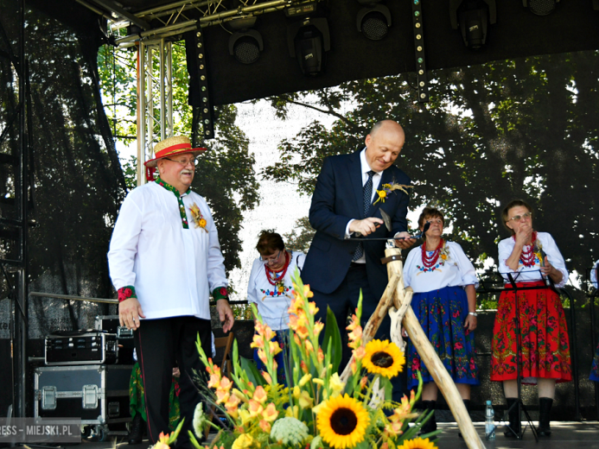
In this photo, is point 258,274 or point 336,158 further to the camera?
point 258,274

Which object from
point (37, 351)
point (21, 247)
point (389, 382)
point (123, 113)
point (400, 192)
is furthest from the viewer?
point (123, 113)

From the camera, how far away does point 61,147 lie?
5253 mm

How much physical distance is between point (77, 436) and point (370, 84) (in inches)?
142

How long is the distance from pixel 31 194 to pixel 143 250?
2077 millimetres

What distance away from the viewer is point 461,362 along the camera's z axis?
4.54 meters

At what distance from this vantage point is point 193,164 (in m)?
3.31

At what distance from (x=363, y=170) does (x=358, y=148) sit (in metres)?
2.67

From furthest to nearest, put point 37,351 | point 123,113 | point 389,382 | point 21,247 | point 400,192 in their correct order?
point 123,113, point 37,351, point 21,247, point 400,192, point 389,382

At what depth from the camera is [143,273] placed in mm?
3068

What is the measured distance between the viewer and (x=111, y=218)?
5.70 m

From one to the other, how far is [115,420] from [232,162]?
240 cm

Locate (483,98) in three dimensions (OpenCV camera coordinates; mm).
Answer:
(1513, -1034, 5481)

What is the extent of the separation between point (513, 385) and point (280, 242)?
6.53 feet

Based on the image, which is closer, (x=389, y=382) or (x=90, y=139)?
(x=389, y=382)

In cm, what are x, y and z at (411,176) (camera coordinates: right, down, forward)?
(96, -41, 570)

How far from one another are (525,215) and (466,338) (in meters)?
0.95

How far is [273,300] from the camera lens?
5.12 m

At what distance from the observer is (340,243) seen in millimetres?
3022

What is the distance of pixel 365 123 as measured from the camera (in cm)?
575

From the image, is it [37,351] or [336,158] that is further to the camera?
[37,351]

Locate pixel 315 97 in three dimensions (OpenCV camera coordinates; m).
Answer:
(0.14, -1.11, 5.82)

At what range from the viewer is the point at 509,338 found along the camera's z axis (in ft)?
14.9
